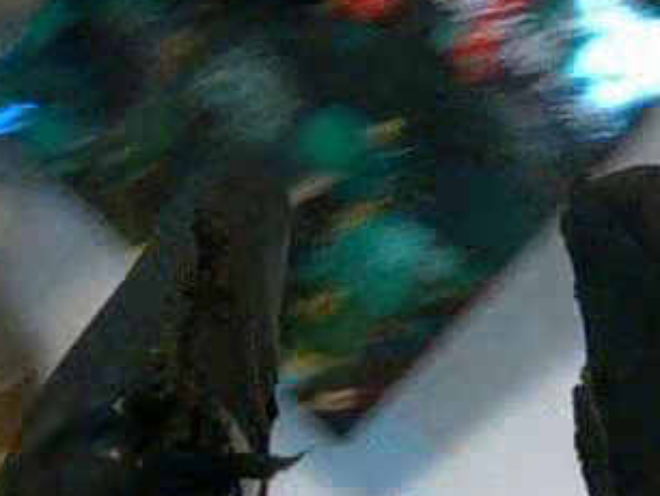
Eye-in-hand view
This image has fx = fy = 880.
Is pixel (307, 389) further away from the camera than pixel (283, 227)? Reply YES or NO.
YES
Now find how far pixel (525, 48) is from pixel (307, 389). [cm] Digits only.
11.1
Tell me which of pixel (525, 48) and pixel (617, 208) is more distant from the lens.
pixel (525, 48)
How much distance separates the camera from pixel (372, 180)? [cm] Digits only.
23.4
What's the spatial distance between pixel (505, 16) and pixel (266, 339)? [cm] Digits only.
15.9
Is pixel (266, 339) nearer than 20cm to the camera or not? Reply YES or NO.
YES
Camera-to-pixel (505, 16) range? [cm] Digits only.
22.0
